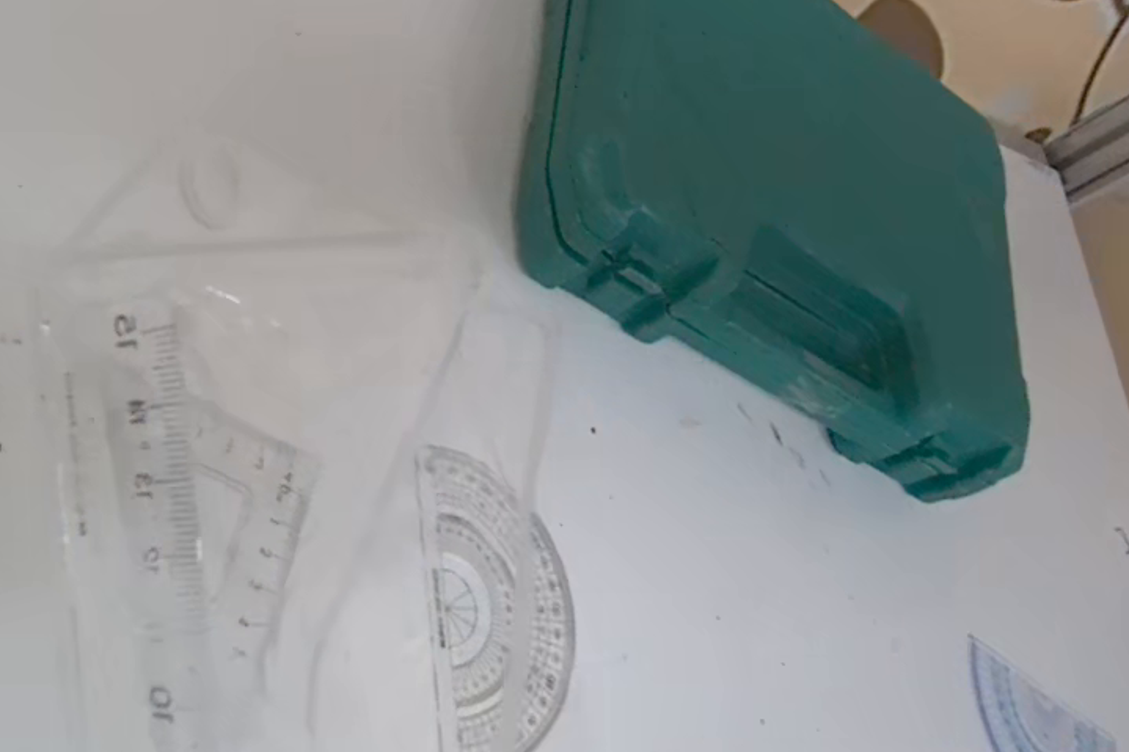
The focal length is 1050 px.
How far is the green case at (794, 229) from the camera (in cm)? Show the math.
Actual size ≈ 25.6 cm
Edges: (548, 21), (1027, 425)
Apparent size = √((1027 - 548)² + (425 - 21)²) = 627 px
Distance = focal length · actual size / apparent size = 1050 · 25.6 / 627 = 42.9 cm
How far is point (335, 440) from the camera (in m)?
0.328
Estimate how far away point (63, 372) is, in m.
0.290
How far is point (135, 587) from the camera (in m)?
0.281
